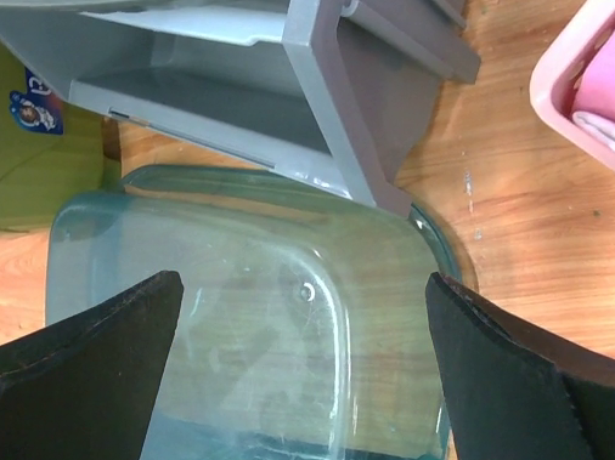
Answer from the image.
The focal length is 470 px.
Q: For the next grasp on the pink basket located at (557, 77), shift left or shift right?
[A] right
[B] left
A: A
Q: How far does the hand have to reach forward to get level with the container located at (299, 402)?
[A] 50 millimetres
[B] 80 millimetres
[C] 32 millimetres
A: A
Q: How far should the end effector advance along its axis to be level with the pink basket?
[A] 132 millimetres
[B] 33 millimetres
[C] 53 millimetres
[D] 83 millimetres
A: D
Q: How far must I translate sideways so my jaws align with the container located at (299, 402)?
A: 11 millimetres to the left.
